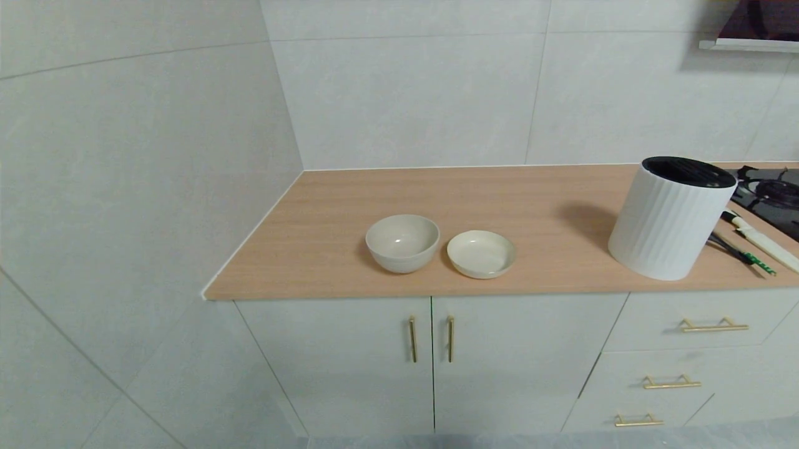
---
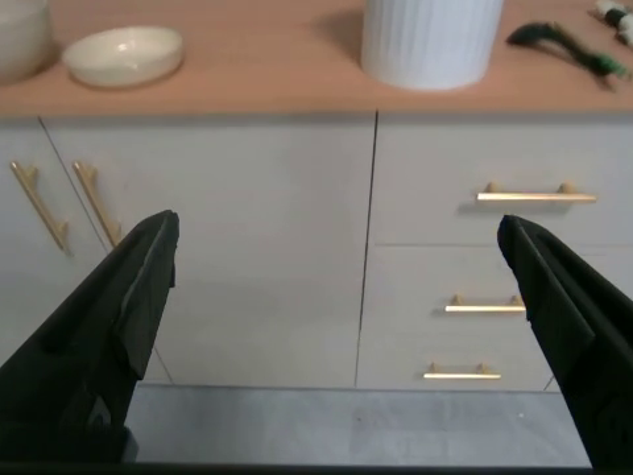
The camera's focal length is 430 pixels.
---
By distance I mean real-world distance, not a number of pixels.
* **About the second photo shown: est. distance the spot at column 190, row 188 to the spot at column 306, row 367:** 17.7 inches
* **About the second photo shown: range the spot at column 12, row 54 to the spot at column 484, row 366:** 33.7 inches
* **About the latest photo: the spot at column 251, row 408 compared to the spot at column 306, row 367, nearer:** the spot at column 306, row 367
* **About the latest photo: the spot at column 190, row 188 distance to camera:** 20.8 inches
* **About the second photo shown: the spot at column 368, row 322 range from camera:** 28.2 inches
